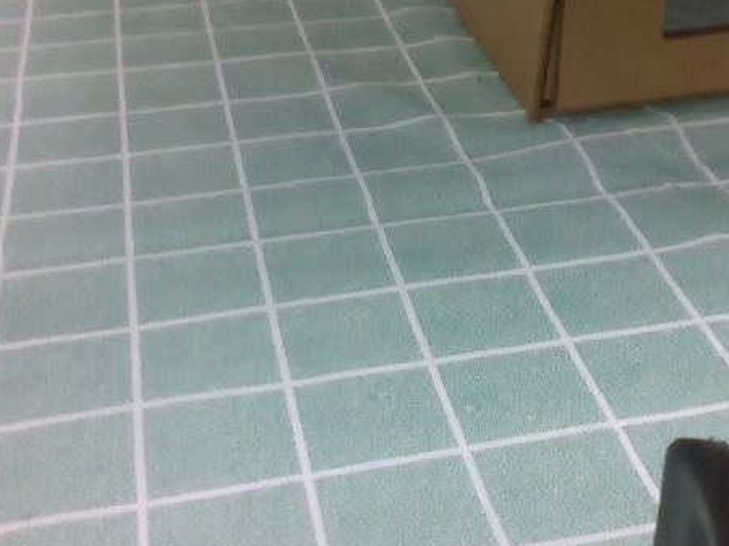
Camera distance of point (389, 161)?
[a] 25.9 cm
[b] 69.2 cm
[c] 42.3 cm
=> c
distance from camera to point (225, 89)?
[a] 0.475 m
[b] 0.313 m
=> a
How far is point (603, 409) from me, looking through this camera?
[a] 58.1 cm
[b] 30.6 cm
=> b
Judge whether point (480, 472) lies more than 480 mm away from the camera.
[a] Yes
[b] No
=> b
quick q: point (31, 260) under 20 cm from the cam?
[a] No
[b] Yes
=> a
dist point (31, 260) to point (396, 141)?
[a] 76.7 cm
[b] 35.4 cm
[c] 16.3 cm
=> c
